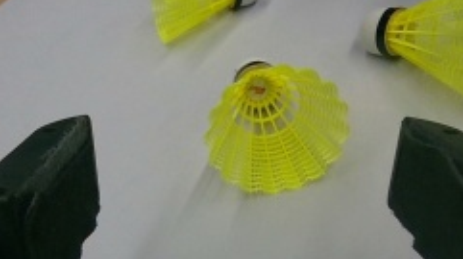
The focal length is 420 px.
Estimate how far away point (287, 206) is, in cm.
19.9
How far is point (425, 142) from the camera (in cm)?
9.2
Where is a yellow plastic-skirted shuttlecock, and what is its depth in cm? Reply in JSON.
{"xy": [277, 133], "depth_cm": 21.7}
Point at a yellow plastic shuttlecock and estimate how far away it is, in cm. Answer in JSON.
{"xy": [462, 35], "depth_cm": 18.9}
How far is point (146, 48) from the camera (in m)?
0.316
